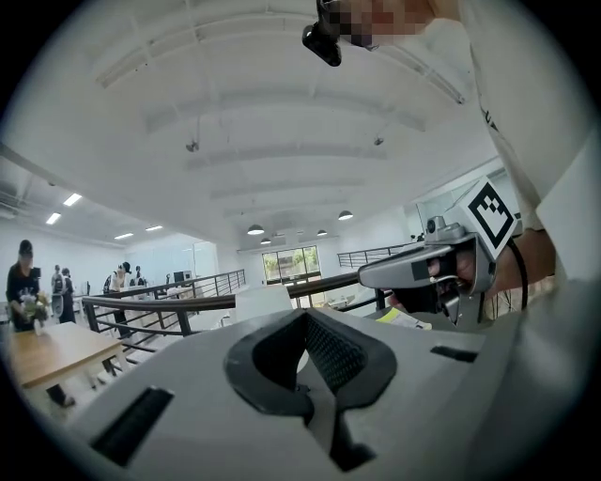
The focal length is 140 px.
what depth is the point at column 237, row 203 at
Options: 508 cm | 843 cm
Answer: 508 cm
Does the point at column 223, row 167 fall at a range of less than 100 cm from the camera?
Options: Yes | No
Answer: No
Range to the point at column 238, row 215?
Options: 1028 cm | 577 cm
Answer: 577 cm
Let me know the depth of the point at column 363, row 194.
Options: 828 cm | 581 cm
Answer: 581 cm
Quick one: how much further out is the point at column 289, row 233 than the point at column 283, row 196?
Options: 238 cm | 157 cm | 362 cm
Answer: 238 cm
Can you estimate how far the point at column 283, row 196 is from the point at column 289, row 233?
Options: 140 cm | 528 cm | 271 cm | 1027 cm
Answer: 271 cm
